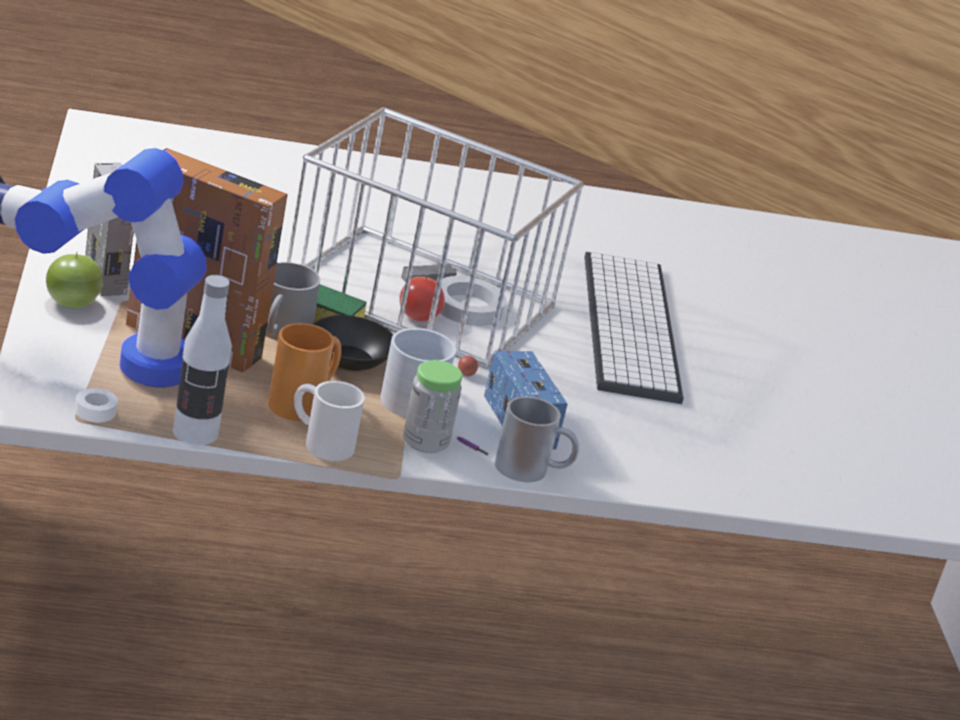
### The jar located at 433,406 to the bottle located at 204,369, how far in centimeters?
Approx. 31 centimeters

### What's the range from the camera to the mug located at 301,366 in centimeters?
Approx. 268 centimeters

### In the actual world, the spot at 300,246 is how far from the mug located at 301,366 in centimeters?
Approx. 53 centimeters

### Tell me which of the spot at 324,499 and the jar located at 433,406 is more distant from the lens.
The spot at 324,499

### What distance separates the spot at 606,298 from the spot at 67,377 in centimeters?
Approx. 91 centimeters

### please estimate depth for the bottle located at 204,369
(in centimeters)
Approx. 257 centimeters

### Check whether the distance from the camera to the spot at 240,289 is below 190 centimeters. Reply YES or NO.
NO

